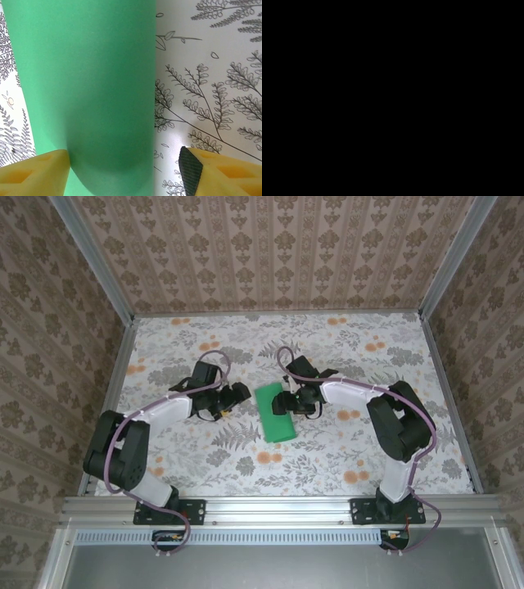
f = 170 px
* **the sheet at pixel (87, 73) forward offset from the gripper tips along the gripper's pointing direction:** 6 mm.
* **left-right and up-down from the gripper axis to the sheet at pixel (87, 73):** 18 mm left and 45 mm up.
